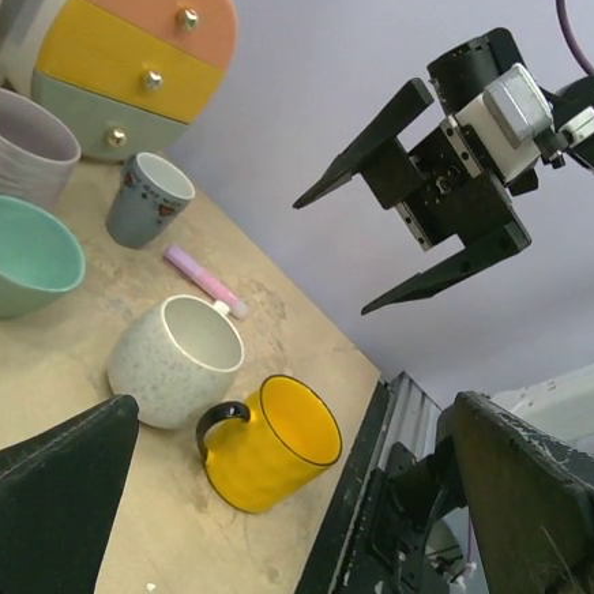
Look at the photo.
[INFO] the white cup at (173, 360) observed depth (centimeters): 38.3
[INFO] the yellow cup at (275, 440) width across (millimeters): 116
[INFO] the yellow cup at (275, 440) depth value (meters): 0.397
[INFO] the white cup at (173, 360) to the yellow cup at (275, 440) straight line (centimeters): 9.6
